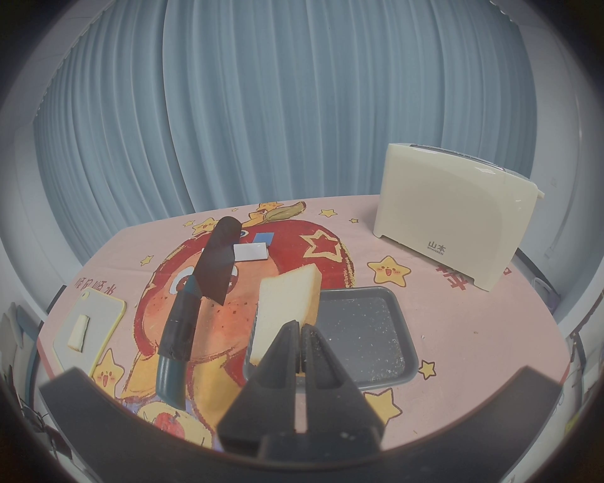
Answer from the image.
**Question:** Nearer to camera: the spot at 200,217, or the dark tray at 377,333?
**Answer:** the dark tray at 377,333

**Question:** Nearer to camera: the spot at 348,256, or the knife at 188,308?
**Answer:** the knife at 188,308

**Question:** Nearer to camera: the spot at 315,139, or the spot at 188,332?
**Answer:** the spot at 188,332

